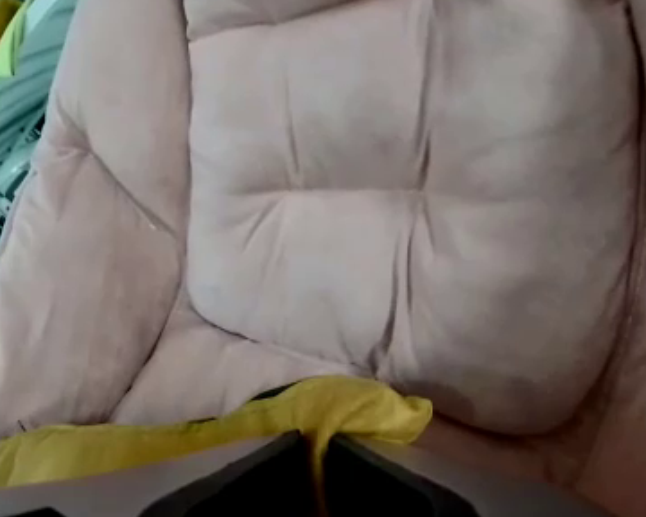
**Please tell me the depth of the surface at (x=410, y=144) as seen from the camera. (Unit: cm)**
The camera is separated from the surface at (x=410, y=144) by 15.5 centimetres.

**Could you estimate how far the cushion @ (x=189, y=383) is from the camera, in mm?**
In this image, the depth of the cushion @ (x=189, y=383) is roughly 225 millimetres.

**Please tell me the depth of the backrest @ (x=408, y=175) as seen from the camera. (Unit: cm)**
Relative to the camera, the backrest @ (x=408, y=175) sits at a depth of 16.6 centimetres.

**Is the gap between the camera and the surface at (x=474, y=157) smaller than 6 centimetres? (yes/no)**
No

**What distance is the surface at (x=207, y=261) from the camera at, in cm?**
The depth of the surface at (x=207, y=261) is 25.0 centimetres.

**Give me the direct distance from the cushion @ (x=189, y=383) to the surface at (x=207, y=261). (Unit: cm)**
The distance of the cushion @ (x=189, y=383) from the surface at (x=207, y=261) is about 11.9 centimetres.

